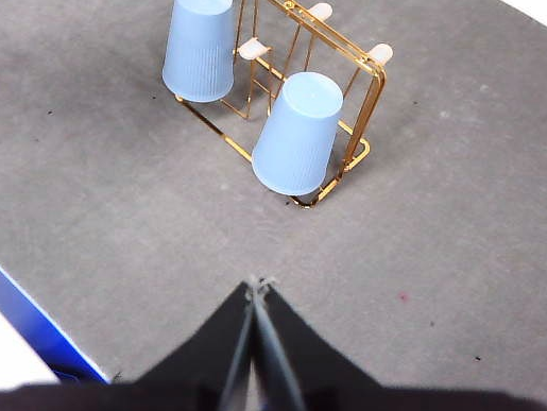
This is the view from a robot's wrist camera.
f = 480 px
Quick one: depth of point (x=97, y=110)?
~563 millimeters
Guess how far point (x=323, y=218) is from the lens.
~535 millimeters
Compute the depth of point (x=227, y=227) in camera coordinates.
~514 millimeters
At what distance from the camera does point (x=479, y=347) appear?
~487 millimeters
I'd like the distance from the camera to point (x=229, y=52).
~489 millimeters
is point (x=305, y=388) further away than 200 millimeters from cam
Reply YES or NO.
NO
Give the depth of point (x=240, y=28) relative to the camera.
~661 millimeters
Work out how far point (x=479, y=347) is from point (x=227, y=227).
~281 millimeters
